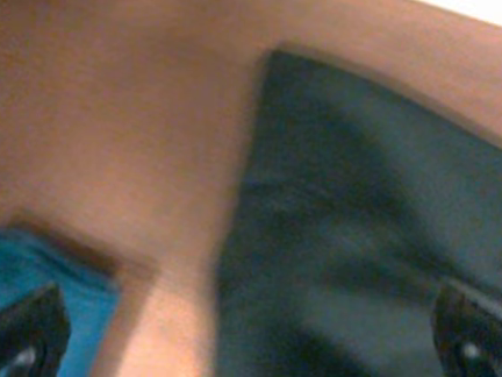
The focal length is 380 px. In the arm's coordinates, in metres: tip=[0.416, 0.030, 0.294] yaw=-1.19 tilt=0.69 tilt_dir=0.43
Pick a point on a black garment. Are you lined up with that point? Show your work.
Black garment: pixel (382, 208)
Where the gripper would land, going straight down: (262, 268)
Offset right in the picture ≈ 0.125 m
Offset up in the picture ≈ 0.061 m
Picture right, in the arm's axes = (cos(yaw), sin(yaw)) = (cos(-1.19), sin(-1.19)) = (0.372, -0.928)
Picture up, in the arm's axes = (-sin(yaw), cos(yaw)) = (0.928, 0.372)
Move = offset right × picture right + offset up × picture up = 0.125 × (0.372, -0.928) + 0.061 × (0.928, 0.372) = (0.103, -0.093) m
Goal = tip + move = (0.416, 0.030) + (0.103, -0.093) = (0.519, -0.063) m
Length of the move = √(0.103² + (-0.093)²) = 0.139 m
Lined up (within 0.02 m)? 0.139 ≥ 0.02, so no
